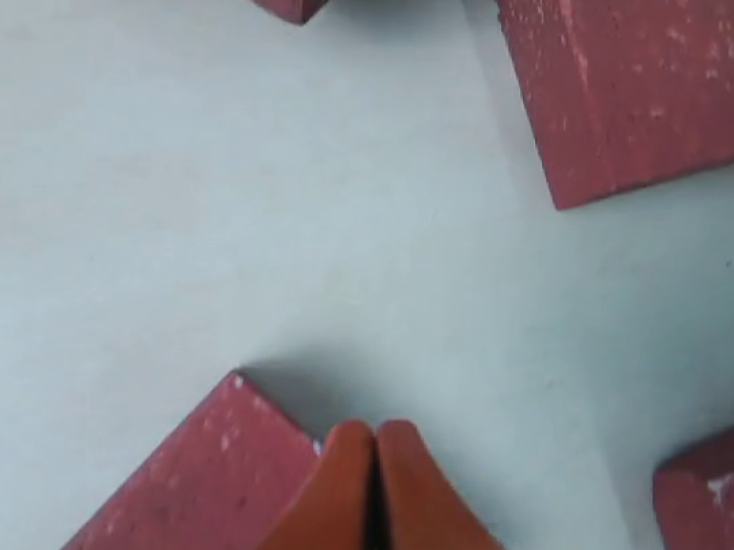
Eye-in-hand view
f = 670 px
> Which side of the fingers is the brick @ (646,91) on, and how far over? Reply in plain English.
Something like 107 millimetres right.
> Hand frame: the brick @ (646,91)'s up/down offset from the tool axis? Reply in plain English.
Just 54 millimetres up.
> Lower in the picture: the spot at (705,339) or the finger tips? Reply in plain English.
The finger tips are lower in the picture.
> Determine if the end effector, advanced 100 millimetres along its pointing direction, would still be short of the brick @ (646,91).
Yes.
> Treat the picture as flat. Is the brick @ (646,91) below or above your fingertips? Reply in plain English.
The brick @ (646,91) appears above the fingertips in the picture.
